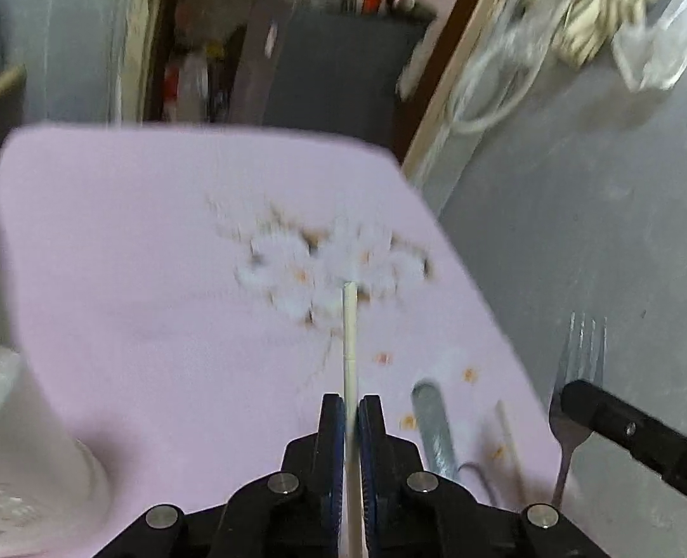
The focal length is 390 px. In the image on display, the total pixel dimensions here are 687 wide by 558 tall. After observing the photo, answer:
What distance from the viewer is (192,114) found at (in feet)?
4.900

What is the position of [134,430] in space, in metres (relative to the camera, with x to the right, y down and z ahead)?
(-0.116, 0.082, 0.181)

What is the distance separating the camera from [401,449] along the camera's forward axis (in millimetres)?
87

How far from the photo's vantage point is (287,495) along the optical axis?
0.069m

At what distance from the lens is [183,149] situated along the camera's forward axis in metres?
0.376

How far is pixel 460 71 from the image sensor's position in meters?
0.803

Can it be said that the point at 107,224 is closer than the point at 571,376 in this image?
No

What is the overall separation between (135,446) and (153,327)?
0.269ft

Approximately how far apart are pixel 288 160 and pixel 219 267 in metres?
0.188

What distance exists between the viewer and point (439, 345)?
0.973ft

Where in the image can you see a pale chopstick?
[348, 333]

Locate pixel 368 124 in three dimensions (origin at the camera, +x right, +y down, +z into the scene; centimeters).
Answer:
(8.5, -52.9, 126.2)

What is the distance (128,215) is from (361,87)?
1.046 meters

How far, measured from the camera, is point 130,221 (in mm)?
289

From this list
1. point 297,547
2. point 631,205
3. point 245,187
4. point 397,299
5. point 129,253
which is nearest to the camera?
point 297,547

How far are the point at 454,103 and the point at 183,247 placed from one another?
2.561 feet

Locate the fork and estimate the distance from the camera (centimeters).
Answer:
[582,352], 16.6 centimeters

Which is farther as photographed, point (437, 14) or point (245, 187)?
point (437, 14)

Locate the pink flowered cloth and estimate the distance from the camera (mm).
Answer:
(152, 258), 272 mm

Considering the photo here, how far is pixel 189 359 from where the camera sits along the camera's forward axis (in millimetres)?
225
